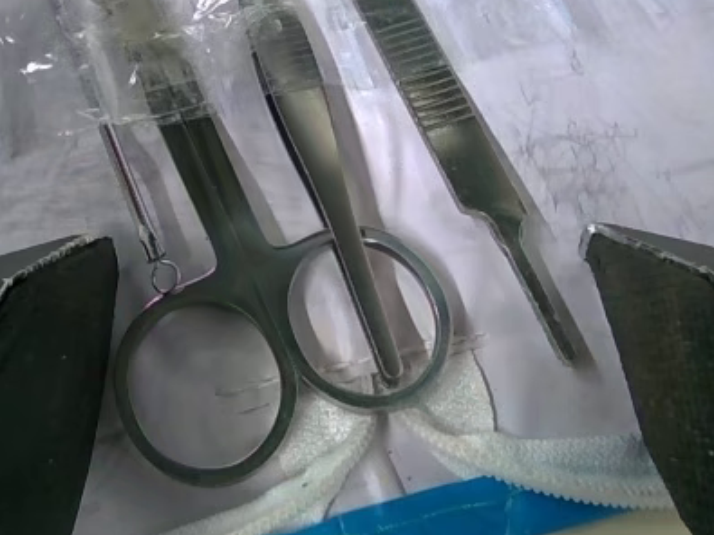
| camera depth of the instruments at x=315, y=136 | 11.8 cm |
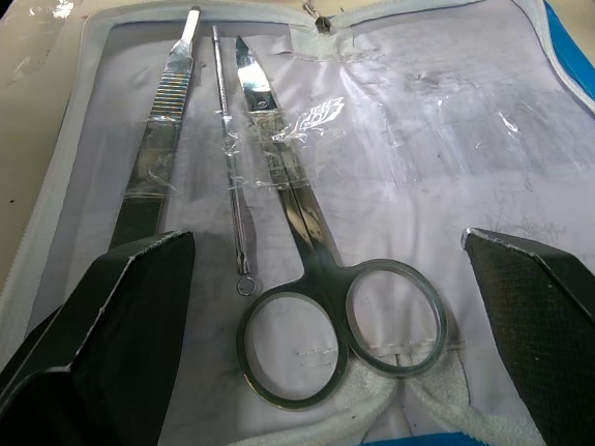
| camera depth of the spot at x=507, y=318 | 8.6 cm |
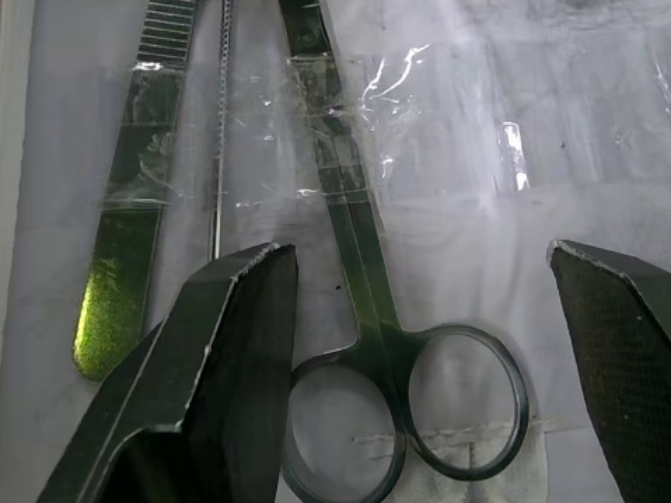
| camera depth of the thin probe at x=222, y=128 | 11.4 cm |
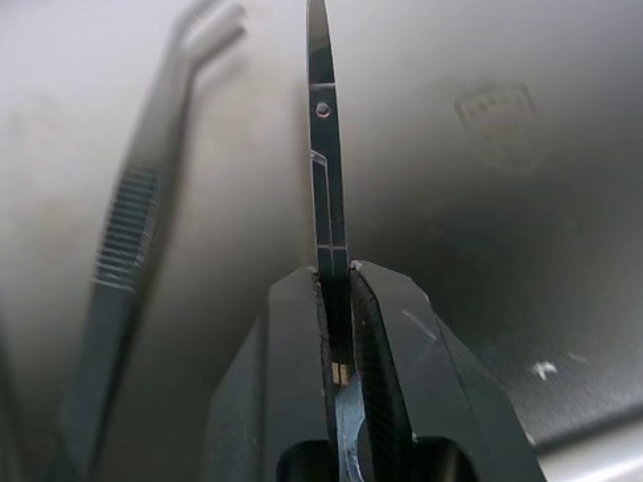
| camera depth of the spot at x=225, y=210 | 12.3 cm |
